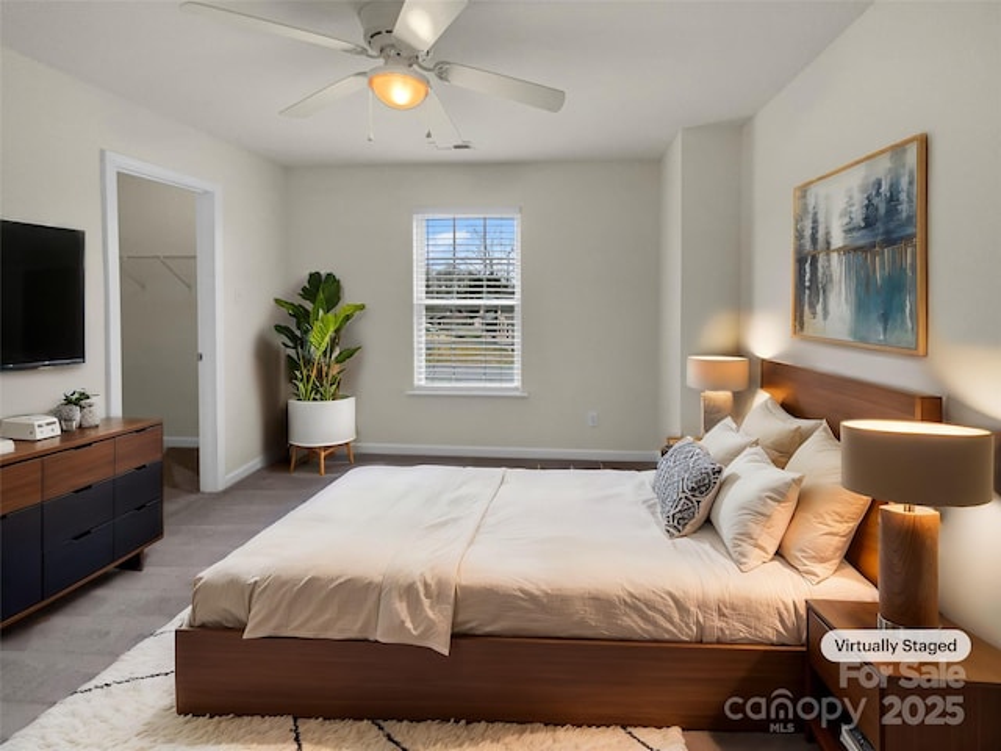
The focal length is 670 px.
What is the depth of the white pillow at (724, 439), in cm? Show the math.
Opposite edges: (714, 461), (746, 435)
Physical size ~ 18.9 cm
Apparent size = sqrt((746 - 714)**2 + (461 - 435)**2) = 41 px
Depth = focal length * physical size / apparent size = 670 * 18.9 / 41 = 308.9 cm
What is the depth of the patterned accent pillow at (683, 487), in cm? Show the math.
Opposite edges: (699, 441), (668, 534)
Physical size ~ 38.0 cm
Apparent size = sqrt((699 - 668)**2 + (534 - 441)**2) = 98 px
Depth = focal length * physical size / apparent size = 670 * 38.0 / 98 = 259.8 cm
